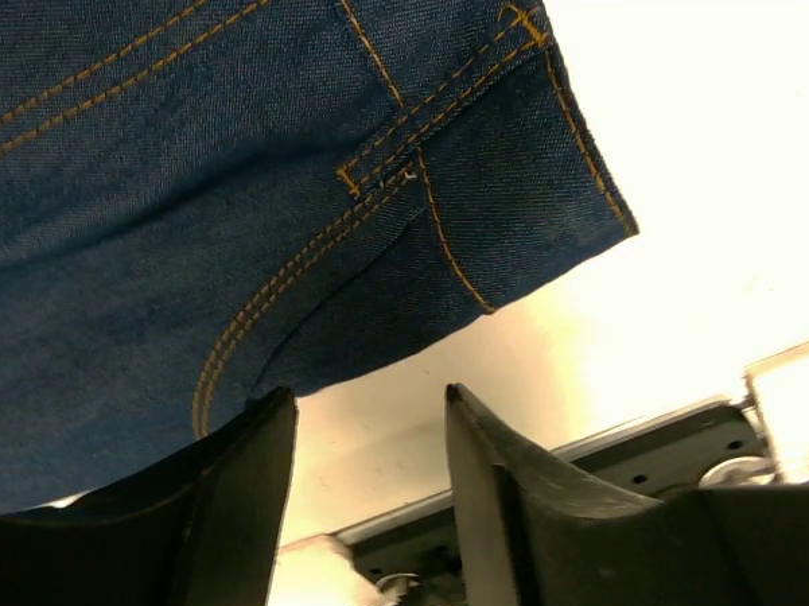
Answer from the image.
[request] whats the distance to the denim from the gripper fingers
A) 136 millimeters
B) 76 millimeters
[reply] B)
